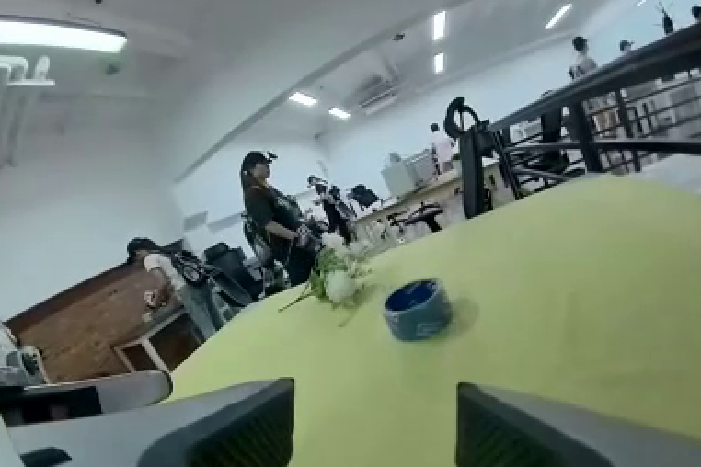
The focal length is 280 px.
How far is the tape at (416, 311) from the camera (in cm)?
35.2
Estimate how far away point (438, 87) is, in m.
5.061
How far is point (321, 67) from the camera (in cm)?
219.3
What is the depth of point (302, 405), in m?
0.310
